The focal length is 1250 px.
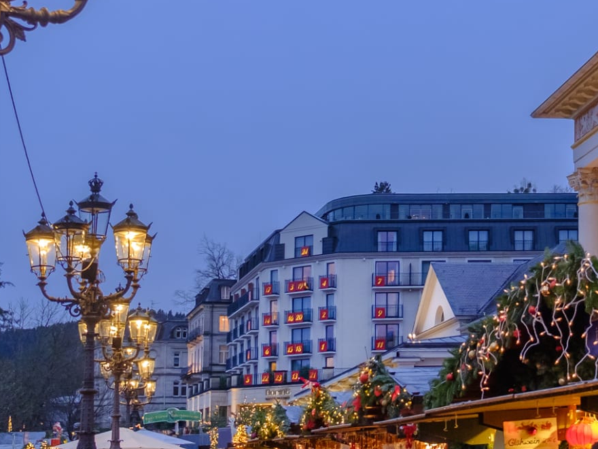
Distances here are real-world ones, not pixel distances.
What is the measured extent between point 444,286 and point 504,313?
27.6m

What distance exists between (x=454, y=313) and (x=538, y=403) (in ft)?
86.0

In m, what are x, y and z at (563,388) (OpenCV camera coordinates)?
(1.60, 0.99, 7.41)

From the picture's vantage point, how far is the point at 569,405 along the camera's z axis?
9.61m

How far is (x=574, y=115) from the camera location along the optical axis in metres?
36.2

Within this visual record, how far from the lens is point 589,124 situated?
34886 millimetres

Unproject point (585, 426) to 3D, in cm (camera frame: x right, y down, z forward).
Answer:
(218, 153, 931)

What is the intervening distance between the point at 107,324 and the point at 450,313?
12819 millimetres

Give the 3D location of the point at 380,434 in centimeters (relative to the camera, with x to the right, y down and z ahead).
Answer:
(115, 297, 1755)

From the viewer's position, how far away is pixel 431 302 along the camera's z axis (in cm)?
4348

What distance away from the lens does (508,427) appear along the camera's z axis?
10.3 meters

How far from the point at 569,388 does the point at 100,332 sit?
21.1m

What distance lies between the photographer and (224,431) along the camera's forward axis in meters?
52.8

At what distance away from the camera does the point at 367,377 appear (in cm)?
1599

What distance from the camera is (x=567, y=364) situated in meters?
9.22

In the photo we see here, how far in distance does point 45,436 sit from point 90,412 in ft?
158

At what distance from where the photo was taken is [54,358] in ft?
261
